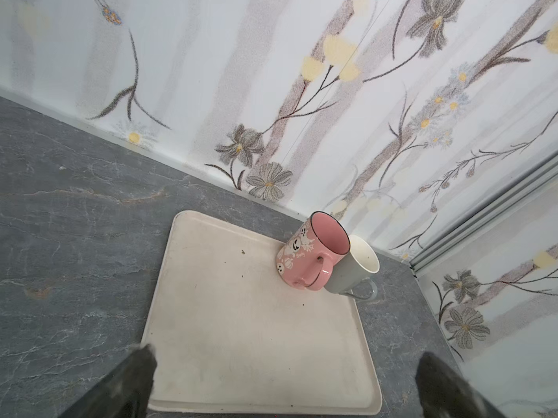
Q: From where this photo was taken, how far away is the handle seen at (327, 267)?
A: About 15.8 inches
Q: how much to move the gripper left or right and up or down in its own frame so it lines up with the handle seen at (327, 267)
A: 2.7 inches to the right, then 6.5 inches down
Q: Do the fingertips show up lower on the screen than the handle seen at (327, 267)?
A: Yes
